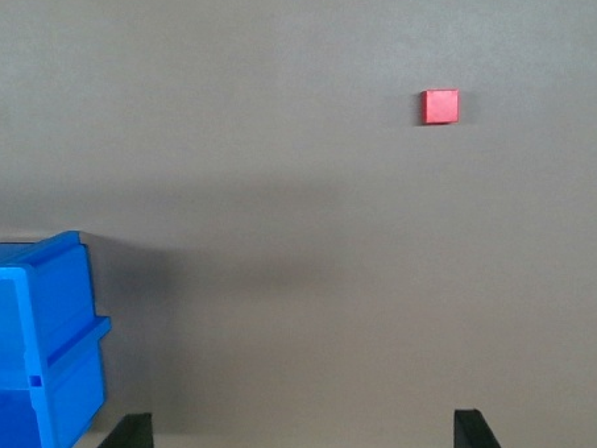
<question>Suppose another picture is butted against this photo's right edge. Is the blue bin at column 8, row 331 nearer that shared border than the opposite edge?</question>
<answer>No.</answer>
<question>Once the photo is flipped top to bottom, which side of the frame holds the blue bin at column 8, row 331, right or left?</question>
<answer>Left.</answer>
